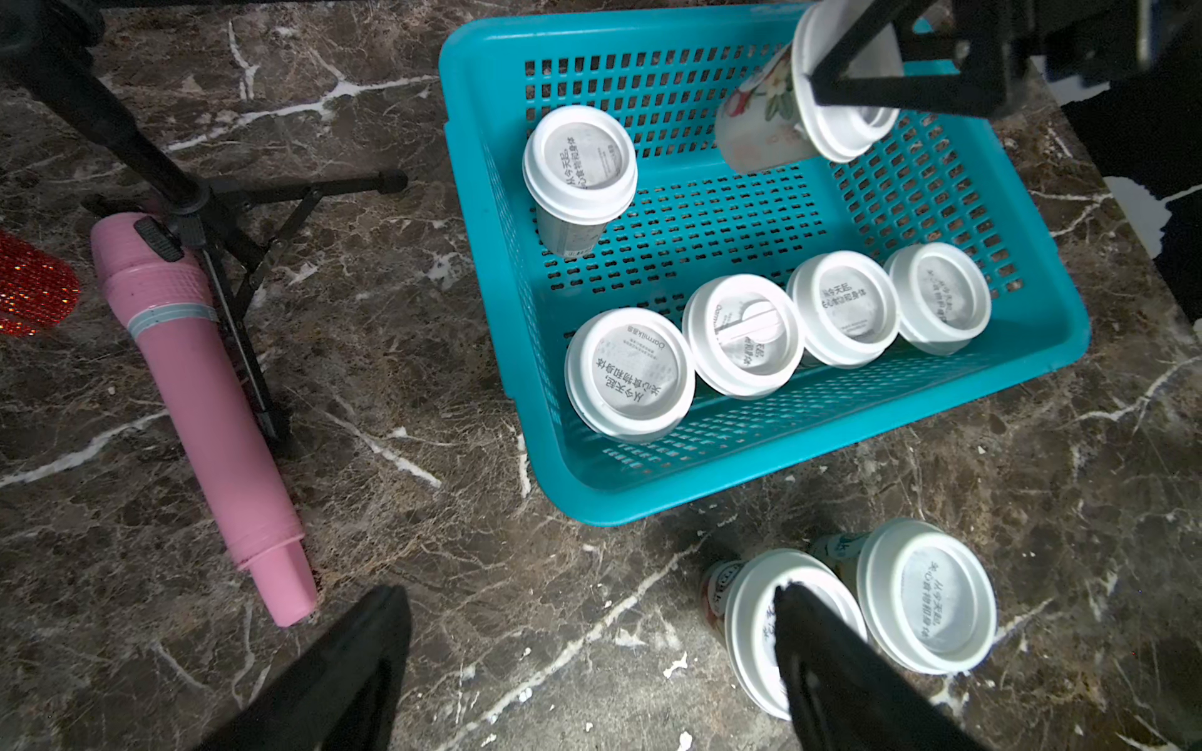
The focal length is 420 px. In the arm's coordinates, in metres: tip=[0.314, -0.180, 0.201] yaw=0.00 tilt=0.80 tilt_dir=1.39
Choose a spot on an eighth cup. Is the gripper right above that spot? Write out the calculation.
Eighth cup: at (761, 136)
Spot straight below the gripper: (538, 545)
Offset right in the picture: about 0.111 m
Offset up in the picture: about 0.208 m
Picture right, in the arm's axes = (cos(yaw), sin(yaw)) = (cos(0.00), sin(0.00)) = (1.000, 0.000)
Picture up, in the arm's axes = (-sin(yaw), cos(yaw)) = (0.000, 1.000)
Move = offset right * picture right + offset up * picture up = 0.111 * (1.000, 0.000) + 0.208 * (0.000, 1.000) = (0.111, 0.208) m
Target = tip + move = (0.314, -0.180) + (0.111, 0.208) = (0.425, 0.028) m
Length of the move = sqrt(0.111^2 + 0.208^2) = 0.236 m
Lined up (within 0.02 m)? 0.236 >= 0.02, so no
